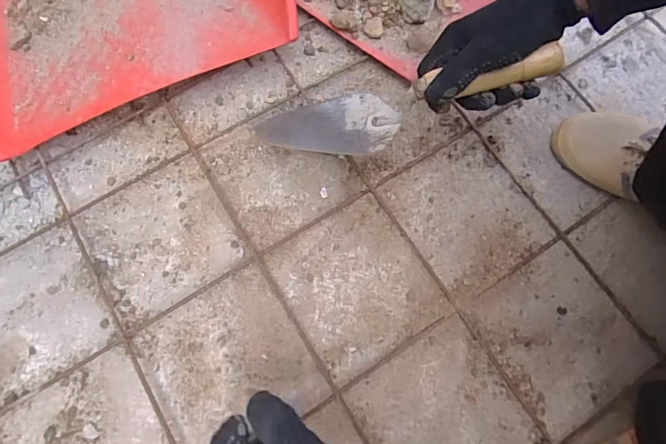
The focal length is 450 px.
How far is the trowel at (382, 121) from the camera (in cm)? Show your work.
Edges: (261, 142), (565, 63)
Real span ≈ 31.9 cm
Span in pixels = √((565 − 261)² + (142 − 63)²) = 314 px
Distance = focal length × real span / span in pixels = 450 × 31.9 / 314 = 45.7 cm
